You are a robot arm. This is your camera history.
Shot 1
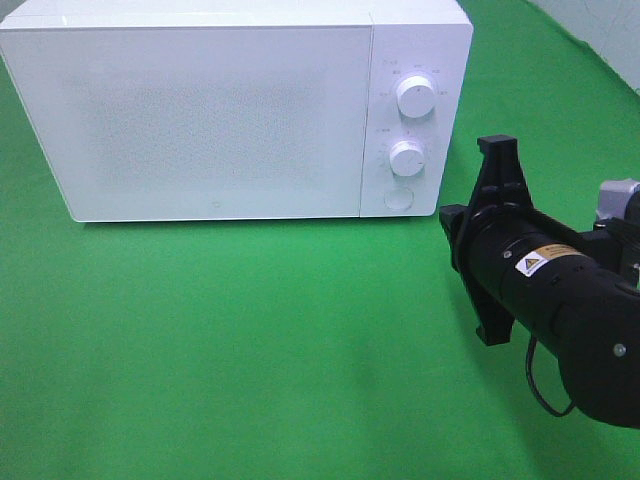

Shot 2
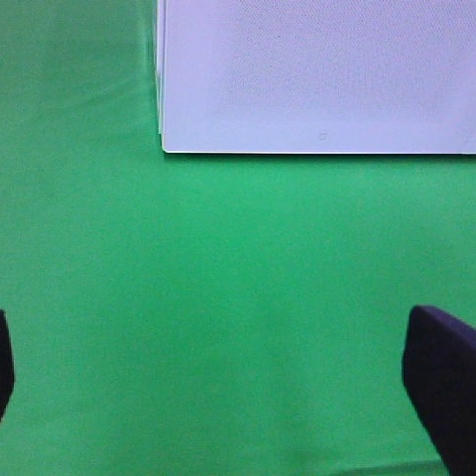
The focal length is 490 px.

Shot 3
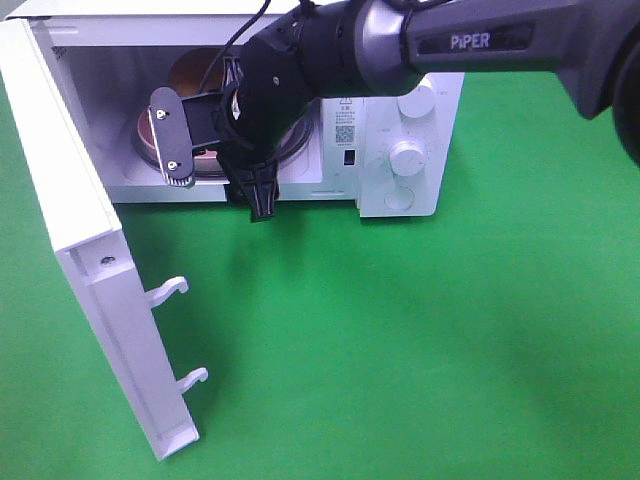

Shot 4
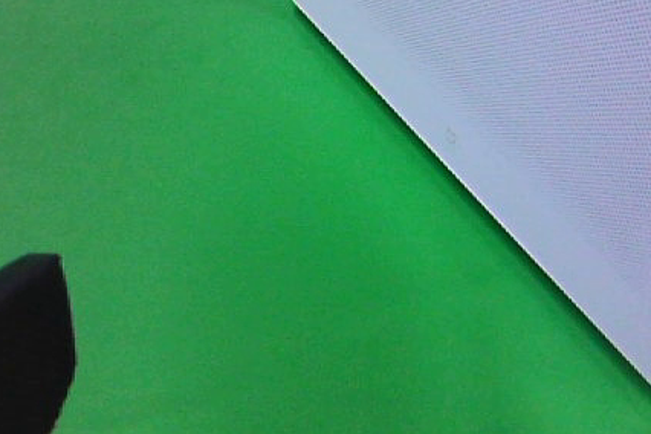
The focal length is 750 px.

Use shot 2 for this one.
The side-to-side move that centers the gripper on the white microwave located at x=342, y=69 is 12.3 cm right.
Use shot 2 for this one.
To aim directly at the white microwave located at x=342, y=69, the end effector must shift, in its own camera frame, up.
